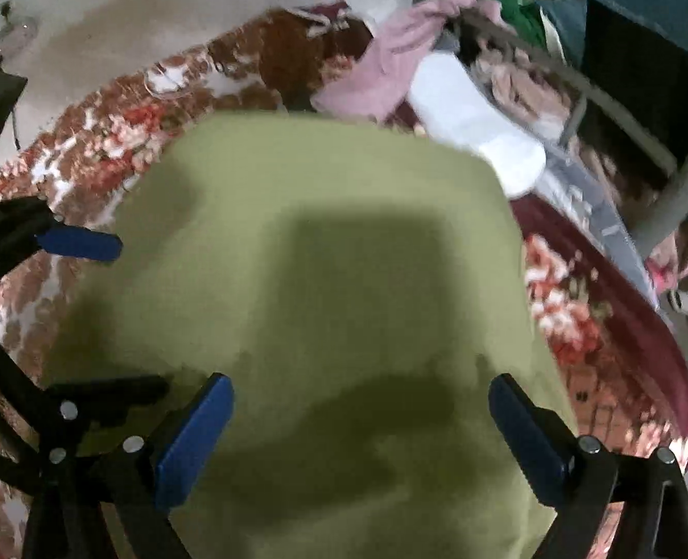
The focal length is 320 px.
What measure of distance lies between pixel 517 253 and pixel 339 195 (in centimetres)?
11.8

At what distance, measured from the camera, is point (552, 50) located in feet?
1.45

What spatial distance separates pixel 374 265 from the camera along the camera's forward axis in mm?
161

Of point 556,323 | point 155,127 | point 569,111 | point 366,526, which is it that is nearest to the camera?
point 366,526

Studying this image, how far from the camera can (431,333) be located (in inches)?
5.67

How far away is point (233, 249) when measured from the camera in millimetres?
163

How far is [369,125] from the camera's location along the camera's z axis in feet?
0.73

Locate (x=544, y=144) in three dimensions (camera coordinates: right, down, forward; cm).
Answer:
(32.3, -22.6, 40.9)

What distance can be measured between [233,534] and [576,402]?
1.020 ft

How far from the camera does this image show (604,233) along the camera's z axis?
342 mm

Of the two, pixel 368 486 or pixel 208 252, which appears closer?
pixel 368 486

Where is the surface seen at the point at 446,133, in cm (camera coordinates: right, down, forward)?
(15.5, -22.8, 43.7)

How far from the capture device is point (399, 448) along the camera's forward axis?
0.385 ft

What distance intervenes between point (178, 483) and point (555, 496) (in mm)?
103

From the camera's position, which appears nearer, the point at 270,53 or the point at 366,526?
the point at 366,526

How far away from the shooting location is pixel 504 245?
179 millimetres

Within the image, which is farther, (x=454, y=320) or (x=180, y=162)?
(x=180, y=162)

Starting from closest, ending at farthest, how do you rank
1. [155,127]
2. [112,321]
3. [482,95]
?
[112,321], [482,95], [155,127]

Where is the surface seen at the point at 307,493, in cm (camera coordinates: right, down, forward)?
(-1.6, 8.5, 10.6)

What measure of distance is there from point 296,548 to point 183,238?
16.8 cm

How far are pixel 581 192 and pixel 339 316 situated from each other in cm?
45.7

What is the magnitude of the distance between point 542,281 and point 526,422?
0.973 feet

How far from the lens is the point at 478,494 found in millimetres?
103
